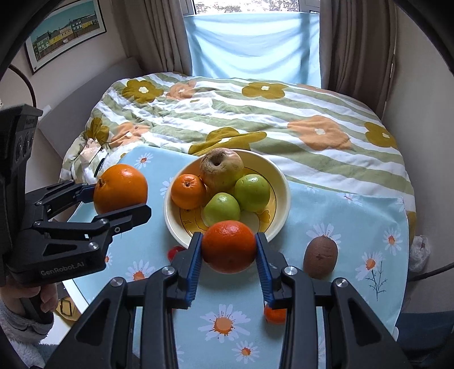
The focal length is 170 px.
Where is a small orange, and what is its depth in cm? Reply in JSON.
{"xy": [229, 246], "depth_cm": 9.8}
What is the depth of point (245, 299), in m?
0.206
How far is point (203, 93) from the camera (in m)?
0.950
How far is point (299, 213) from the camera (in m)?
0.268
